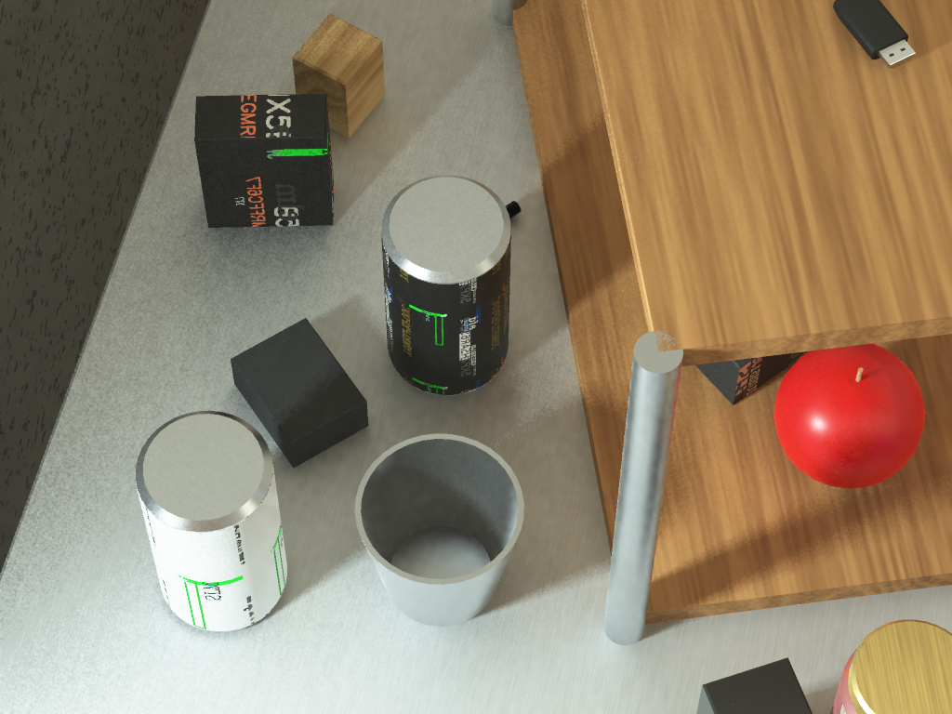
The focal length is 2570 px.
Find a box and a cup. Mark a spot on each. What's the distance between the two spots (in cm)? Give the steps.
Box: at (299, 392), depth ≈ 136.0 cm
Cup: at (440, 524), depth ≈ 134.6 cm
Offset across the image ≈ 10.2 cm
Depth offset = 136.0 - 134.6 = 1.4 cm
Straight-line distance = √(offset across the image² + depth offset²) = √(10.2² + 1.4²) = 10.3 cm
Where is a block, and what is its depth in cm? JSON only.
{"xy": [341, 72], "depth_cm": 143.6}
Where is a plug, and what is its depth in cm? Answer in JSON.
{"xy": [875, 31], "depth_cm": 116.0}
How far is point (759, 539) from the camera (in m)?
1.332
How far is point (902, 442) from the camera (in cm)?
130.1
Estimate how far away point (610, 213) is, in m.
1.435
